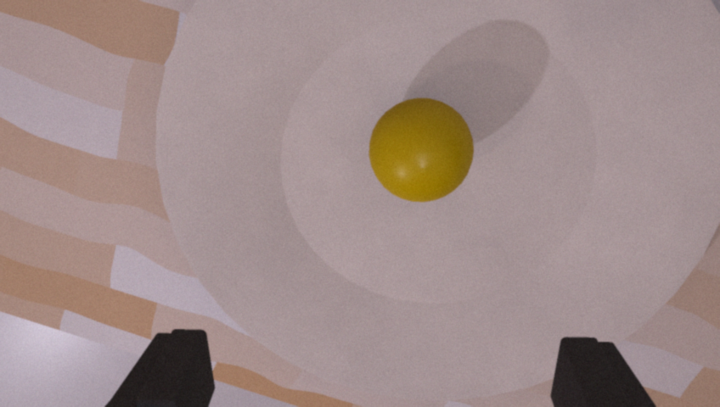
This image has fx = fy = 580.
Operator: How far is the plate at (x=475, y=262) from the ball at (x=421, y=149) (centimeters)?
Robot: 8.4 cm
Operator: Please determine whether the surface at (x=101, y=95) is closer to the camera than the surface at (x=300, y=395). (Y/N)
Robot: Y
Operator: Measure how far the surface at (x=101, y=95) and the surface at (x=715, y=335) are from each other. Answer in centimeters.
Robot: 30.3 cm
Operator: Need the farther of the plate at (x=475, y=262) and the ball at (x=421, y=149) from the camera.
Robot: the plate
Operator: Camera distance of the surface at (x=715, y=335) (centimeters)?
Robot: 28.2 cm
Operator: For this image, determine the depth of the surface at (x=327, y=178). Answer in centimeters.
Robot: 25.3 cm
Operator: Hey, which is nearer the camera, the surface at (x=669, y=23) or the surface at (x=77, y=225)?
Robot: the surface at (x=669, y=23)
